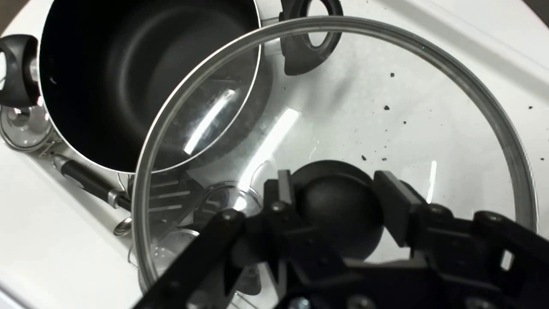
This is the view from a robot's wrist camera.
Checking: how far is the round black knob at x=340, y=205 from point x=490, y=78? 298 millimeters.
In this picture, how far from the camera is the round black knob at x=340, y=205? 152 millimeters.
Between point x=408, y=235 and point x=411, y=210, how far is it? 11 millimeters.
